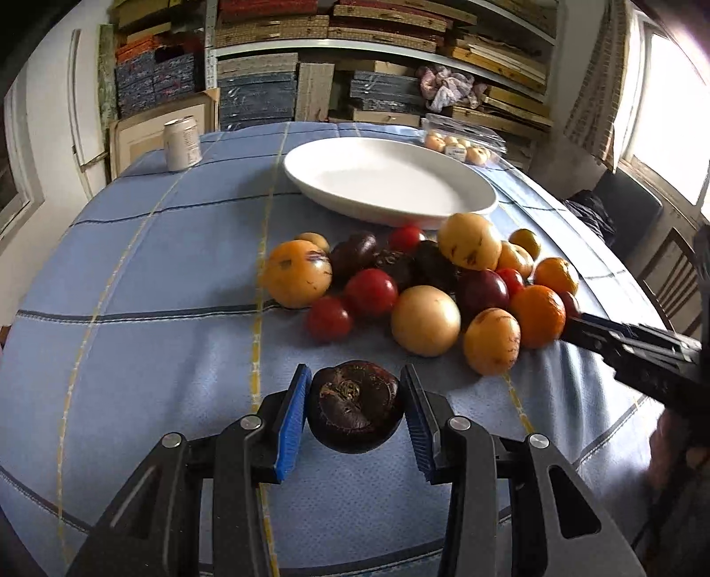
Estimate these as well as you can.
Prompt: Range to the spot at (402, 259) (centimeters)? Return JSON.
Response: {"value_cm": 19.3}

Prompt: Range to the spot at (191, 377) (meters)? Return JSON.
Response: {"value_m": 0.138}

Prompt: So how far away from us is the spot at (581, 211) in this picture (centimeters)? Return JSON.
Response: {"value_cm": 83.5}

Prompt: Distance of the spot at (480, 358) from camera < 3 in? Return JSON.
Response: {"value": false}

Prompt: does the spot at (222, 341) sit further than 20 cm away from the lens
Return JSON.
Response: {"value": false}

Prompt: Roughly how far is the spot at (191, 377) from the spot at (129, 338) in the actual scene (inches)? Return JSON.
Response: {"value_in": 2.7}

